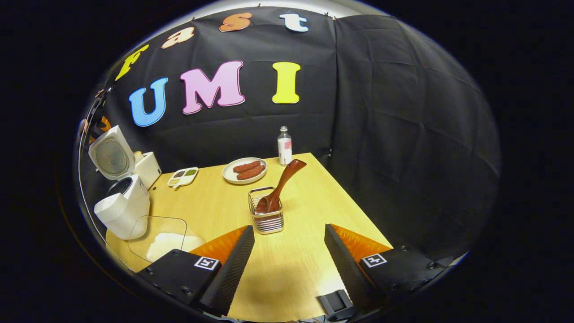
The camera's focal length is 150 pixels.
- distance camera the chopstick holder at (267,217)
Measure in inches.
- 12.1 in
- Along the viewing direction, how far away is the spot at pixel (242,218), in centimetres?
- 38.2 cm
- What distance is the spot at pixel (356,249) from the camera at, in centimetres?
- 8.3 cm
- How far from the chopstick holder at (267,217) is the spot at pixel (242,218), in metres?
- 0.120 m
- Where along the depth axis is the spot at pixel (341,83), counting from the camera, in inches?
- 31.0 in
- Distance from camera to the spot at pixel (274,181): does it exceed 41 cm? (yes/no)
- yes
